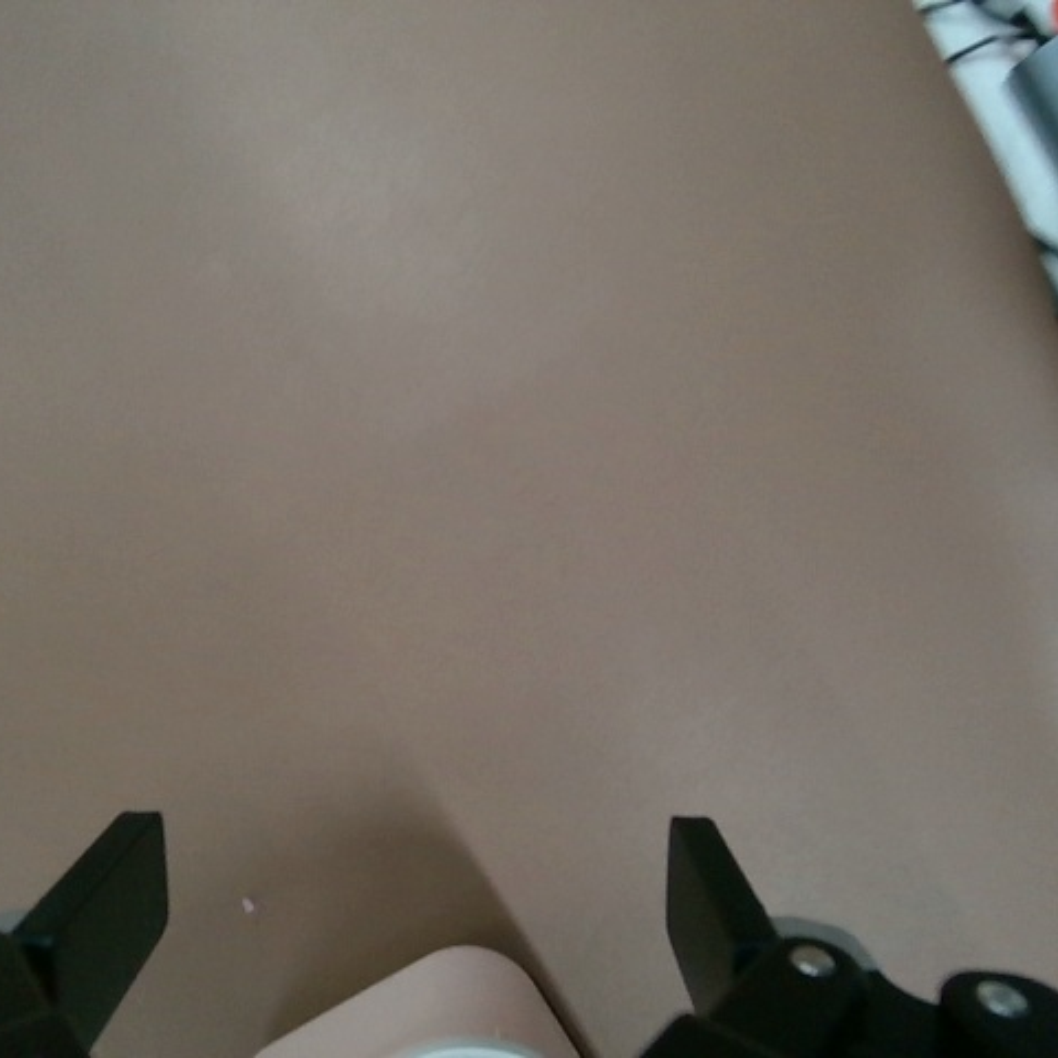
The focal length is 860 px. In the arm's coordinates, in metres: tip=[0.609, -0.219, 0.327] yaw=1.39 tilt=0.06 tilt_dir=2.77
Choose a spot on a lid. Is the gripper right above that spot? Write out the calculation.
Lid: at (422, 1012)
Going straight down, the gripper lands at: (446, 631)
Gap right in the image ≈ -0.013 m
Gap up in the image ≈ -0.168 m
Image right, in the arm's axes = (cos(yaw), sin(yaw)) = (cos(1.39), sin(1.39)) = (0.180, 0.984)
Image up, in the arm's axes = (-sin(yaw), cos(yaw)) = (-0.984, 0.180)
Move = gap right × image right + gap up × image up = -0.013 × (0.180, 0.984) + (-0.168) × (-0.984, 0.180) = (0.163, -0.043) m
Goal = tip + move = (0.609, -0.219) + (0.163, -0.043) = (0.772, -0.262) m
Length of the move = √(0.163² + (-0.043)²) = 0.169 m
Lined up (within 0.02 m)? 0.169 ≥ 0.02, so no
